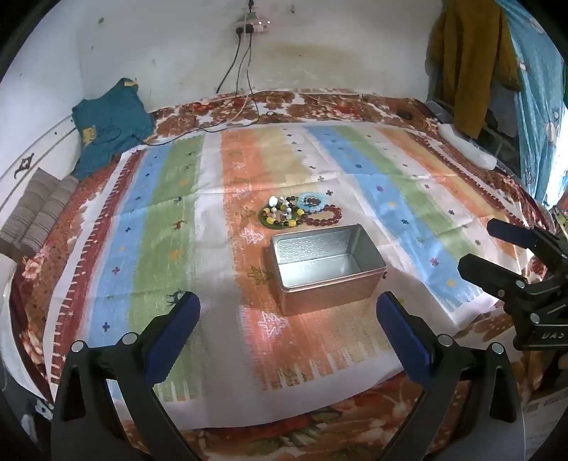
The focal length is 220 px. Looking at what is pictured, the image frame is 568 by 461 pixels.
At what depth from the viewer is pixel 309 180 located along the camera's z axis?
51.6 cm

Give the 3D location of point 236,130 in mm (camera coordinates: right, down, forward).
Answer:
(-189, -381, 726)

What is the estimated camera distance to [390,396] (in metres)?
0.180

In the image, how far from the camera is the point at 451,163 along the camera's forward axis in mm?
708

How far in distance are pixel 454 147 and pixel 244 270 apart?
3.878ft

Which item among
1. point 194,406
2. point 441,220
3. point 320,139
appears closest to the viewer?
point 194,406

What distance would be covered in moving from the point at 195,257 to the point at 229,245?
0.063 meters

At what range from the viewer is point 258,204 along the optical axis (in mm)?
449

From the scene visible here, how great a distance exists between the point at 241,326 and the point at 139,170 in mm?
595

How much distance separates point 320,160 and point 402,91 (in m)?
1.057

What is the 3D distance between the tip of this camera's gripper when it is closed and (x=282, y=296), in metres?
0.128

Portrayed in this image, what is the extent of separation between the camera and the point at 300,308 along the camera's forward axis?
0.276 m

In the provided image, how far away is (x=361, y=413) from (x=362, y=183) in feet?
1.586

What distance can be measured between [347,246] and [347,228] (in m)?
0.037

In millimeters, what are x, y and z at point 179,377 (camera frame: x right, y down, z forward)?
(-134, 178, 202)

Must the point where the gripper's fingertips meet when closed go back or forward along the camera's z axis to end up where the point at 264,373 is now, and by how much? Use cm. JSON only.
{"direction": "forward", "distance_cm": 8.9}

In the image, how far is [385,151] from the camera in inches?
26.75

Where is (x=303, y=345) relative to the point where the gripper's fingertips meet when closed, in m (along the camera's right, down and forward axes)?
(0.020, 0.106, 0.120)

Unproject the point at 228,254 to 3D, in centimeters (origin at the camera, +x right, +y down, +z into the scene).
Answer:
(-9.8, 3.4, 35.0)

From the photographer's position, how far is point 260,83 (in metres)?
0.932

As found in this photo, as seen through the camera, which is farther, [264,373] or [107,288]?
[107,288]

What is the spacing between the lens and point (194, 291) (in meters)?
0.297

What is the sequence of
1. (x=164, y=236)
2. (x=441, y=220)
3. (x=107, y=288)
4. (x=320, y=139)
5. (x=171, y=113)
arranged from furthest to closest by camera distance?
1. (x=171, y=113)
2. (x=320, y=139)
3. (x=441, y=220)
4. (x=164, y=236)
5. (x=107, y=288)

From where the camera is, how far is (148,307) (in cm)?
27.0

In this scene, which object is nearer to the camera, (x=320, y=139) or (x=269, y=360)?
(x=269, y=360)

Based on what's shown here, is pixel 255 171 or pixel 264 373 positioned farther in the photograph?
pixel 255 171

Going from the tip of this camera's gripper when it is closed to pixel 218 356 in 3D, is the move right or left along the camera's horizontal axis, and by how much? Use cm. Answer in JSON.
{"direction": "left", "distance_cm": 8.6}
